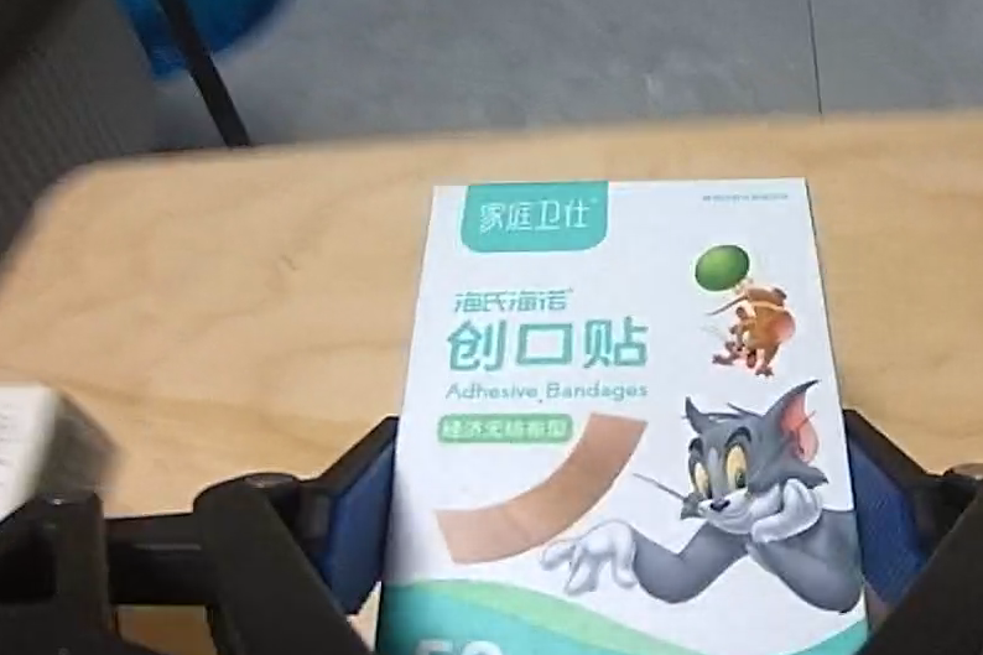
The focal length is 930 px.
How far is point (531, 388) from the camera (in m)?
0.125
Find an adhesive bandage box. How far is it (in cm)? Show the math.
Position in the image: (629, 410)
Opposite edges: (400, 417), (852, 447)
Span in pixels = sqrt((852 - 400)^2 + (447 - 417)^2) = 453 px
True span ≈ 6.2 cm
Distance from the camera = focal length * true span / span in pixels = 930 * 6.2 / 453 = 12.7 cm
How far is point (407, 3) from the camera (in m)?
1.091
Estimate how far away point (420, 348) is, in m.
0.131
